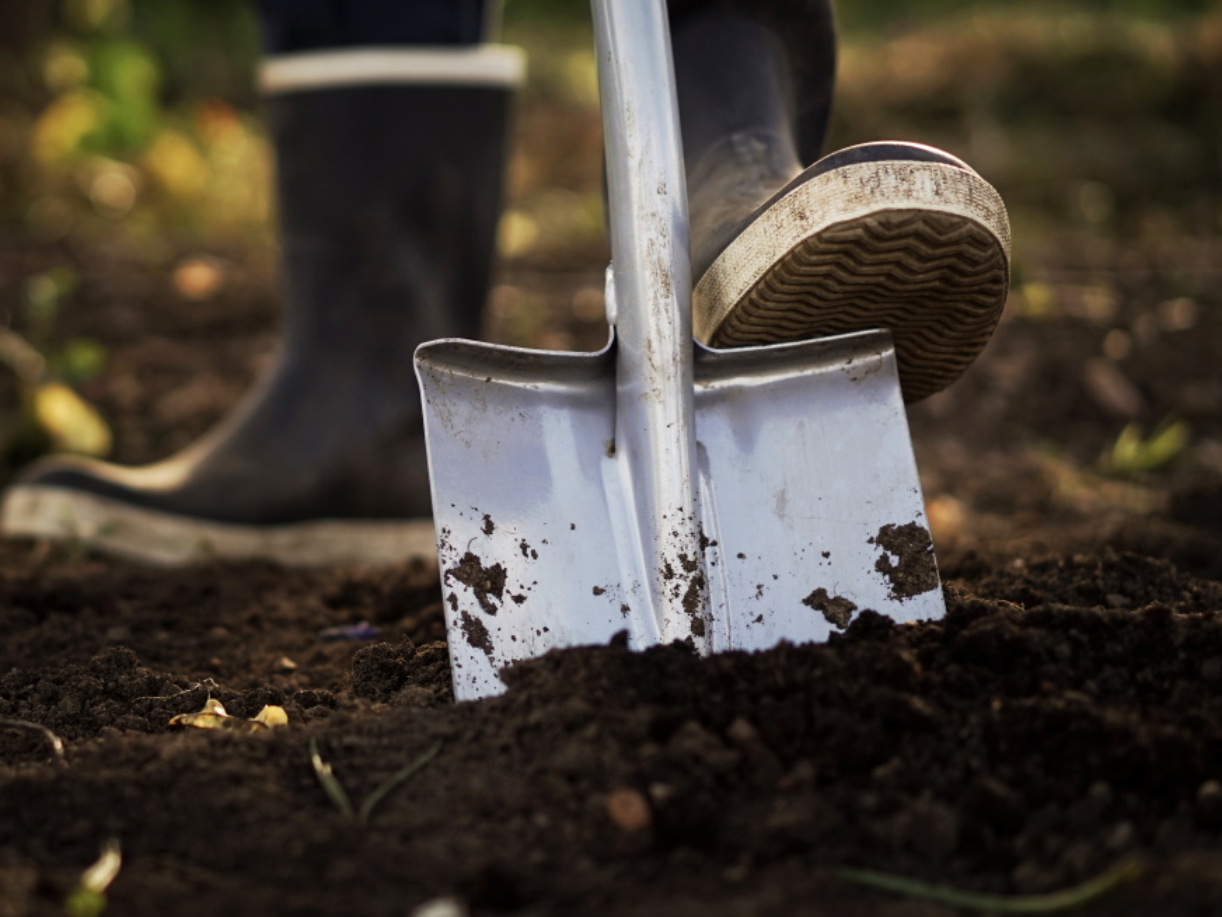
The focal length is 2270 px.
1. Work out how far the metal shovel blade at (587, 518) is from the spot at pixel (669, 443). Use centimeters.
4.9 centimeters
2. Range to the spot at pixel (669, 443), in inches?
38.1 inches
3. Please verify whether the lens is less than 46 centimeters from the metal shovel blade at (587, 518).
no
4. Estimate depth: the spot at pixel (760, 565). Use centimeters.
97.3 centimeters
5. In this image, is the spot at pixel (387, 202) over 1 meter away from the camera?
yes
